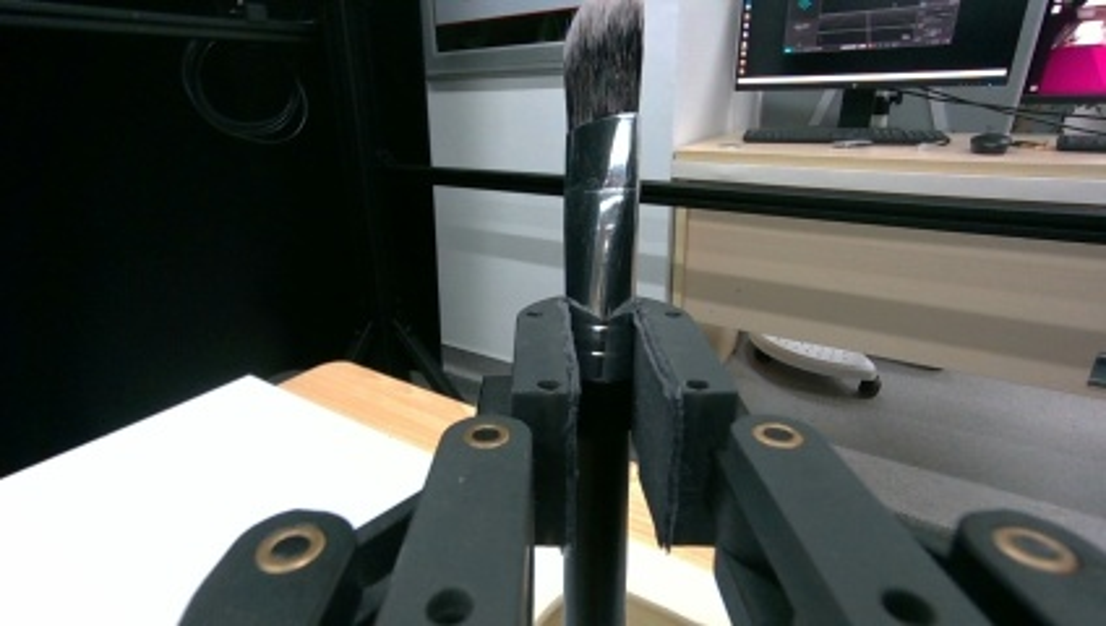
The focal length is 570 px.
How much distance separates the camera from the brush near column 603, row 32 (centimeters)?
~8.2 cm

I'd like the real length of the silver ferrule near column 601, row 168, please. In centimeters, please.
~3.8 cm

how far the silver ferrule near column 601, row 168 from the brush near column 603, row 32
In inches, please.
~0.8 in

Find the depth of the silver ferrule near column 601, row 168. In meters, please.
~0.082 m

